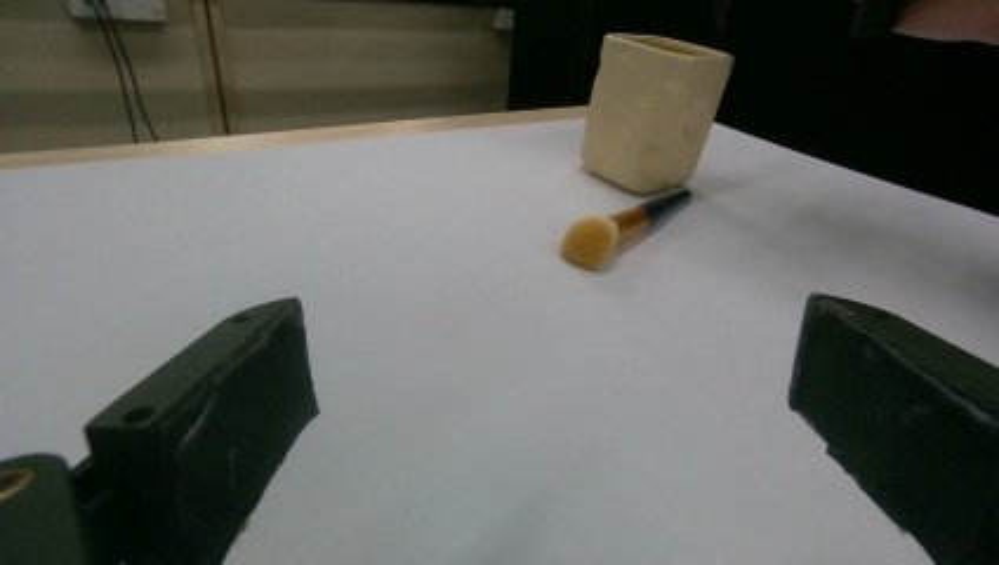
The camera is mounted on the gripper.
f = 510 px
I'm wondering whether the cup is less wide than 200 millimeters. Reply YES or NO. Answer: YES
